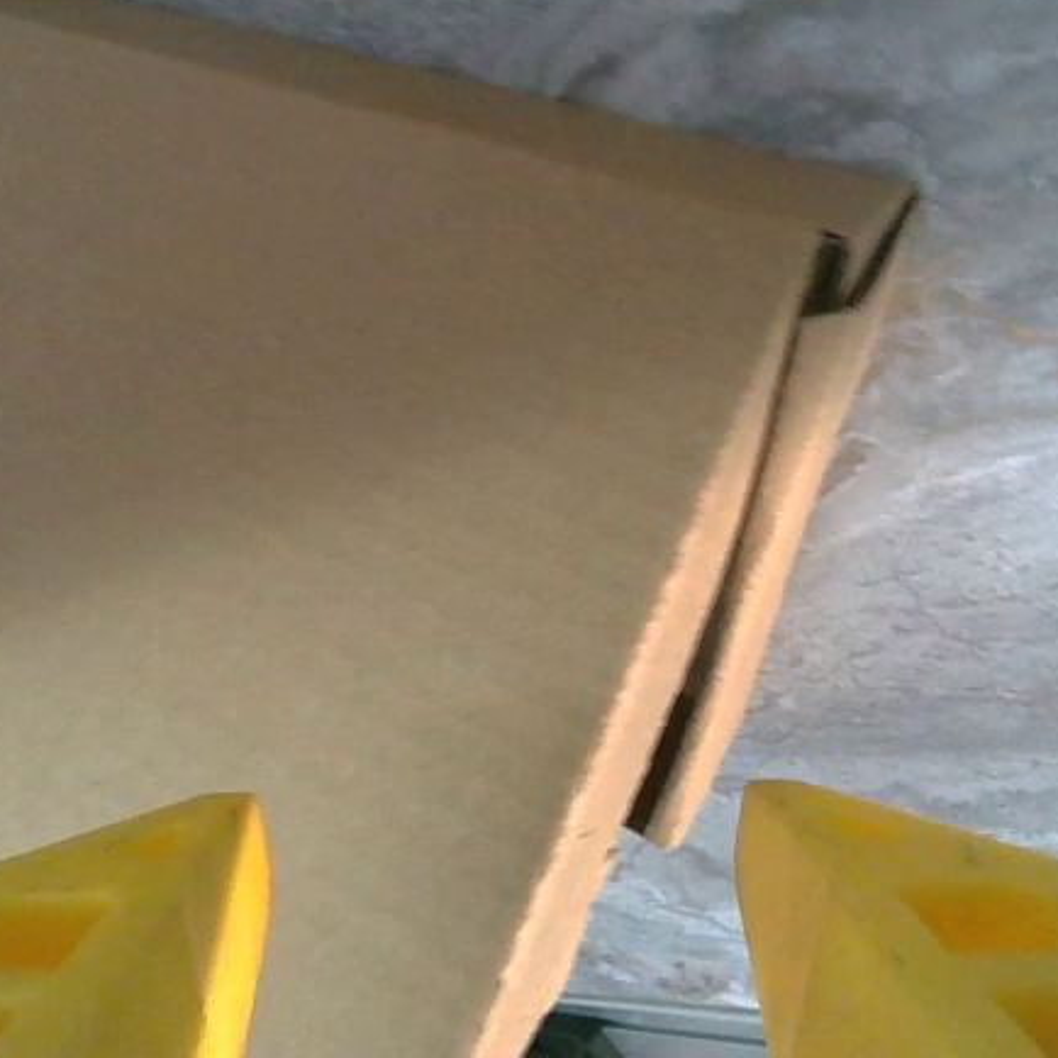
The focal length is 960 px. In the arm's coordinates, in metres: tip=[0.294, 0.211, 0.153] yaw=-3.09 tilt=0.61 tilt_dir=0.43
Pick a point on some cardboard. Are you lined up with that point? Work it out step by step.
Cardboard: at (223, 410)
Where the gripper would land if it went straight down: (734, 501)
Gap right in the picture ≈ -0.083 m
Gap up in the picture ≈ -0.003 m
Picture right, in the arm's axes = (cos(yaw), sin(yaw)) = (cos(-3.09), sin(-3.09)) = (-0.999, -0.052)
Picture up, in the arm's axes = (-sin(yaw), cos(yaw)) = (0.052, -0.999)
Move = gap right · picture right + gap up · picture up = -0.083 · (-0.999, -0.052) + (-0.003) · (0.052, -0.999) = (0.083, 0.007) m
New position = tip + move = (0.294, 0.211) + (0.083, 0.007) = (0.377, 0.218) m
Distance to move = √(0.083² + 0.007²) = 0.083 m
Lined up (within 0.02 m)? 0.083 ≥ 0.02, so no
